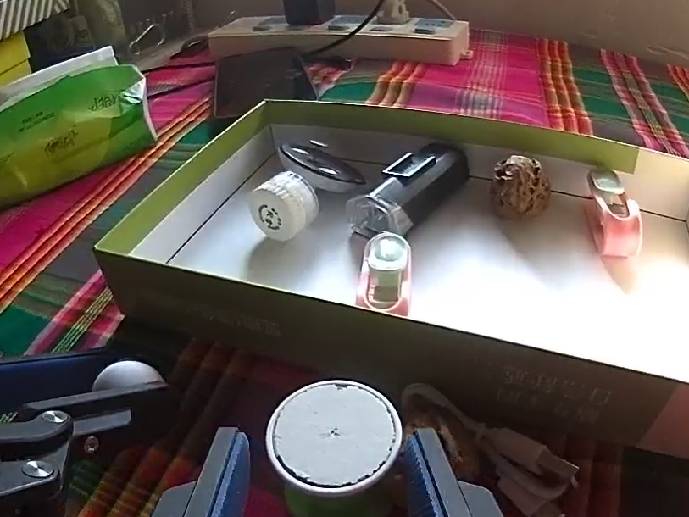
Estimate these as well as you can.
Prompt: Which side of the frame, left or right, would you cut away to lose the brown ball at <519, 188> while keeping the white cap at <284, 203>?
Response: right

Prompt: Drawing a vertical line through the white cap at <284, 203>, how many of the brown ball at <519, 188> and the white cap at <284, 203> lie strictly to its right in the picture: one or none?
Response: one

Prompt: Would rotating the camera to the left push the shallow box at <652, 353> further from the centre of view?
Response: yes

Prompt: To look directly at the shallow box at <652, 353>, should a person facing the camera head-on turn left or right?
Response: left

